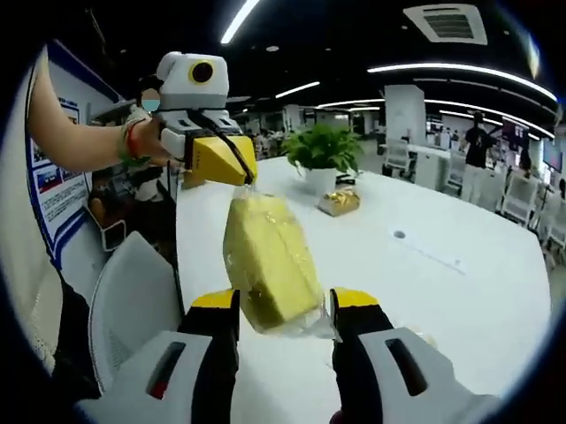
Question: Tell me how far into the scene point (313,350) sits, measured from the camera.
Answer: 24.0 cm

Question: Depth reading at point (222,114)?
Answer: 18.3 cm

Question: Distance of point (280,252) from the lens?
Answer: 10.4 cm

